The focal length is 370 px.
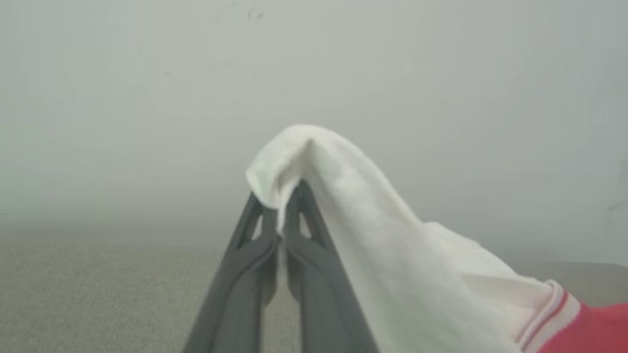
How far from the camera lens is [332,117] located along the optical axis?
551 millimetres

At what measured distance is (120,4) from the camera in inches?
16.98

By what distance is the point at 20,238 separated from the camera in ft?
1.36

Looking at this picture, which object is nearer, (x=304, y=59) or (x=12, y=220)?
(x=304, y=59)

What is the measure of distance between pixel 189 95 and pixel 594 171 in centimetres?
71.8

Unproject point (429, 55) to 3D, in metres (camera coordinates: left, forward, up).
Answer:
(-0.163, 0.525, 0.171)

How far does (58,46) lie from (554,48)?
688mm

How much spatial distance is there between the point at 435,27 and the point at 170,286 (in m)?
0.47

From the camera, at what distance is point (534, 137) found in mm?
631

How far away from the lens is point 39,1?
416 mm

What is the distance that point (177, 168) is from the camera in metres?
0.56

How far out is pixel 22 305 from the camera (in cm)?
33.5

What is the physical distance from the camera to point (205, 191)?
586 mm

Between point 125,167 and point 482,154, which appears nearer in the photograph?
point 125,167

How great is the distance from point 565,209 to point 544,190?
3.25 inches

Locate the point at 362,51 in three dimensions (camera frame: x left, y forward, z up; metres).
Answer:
(-0.066, 0.506, 0.172)
